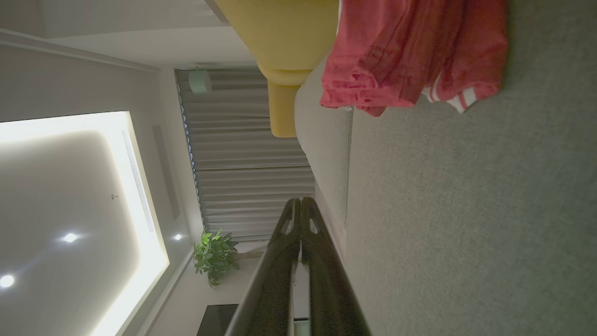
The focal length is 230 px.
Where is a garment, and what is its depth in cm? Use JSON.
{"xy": [410, 51], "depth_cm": 11.9}
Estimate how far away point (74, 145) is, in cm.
182.2
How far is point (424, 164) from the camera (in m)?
0.18
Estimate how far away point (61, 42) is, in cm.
158.3
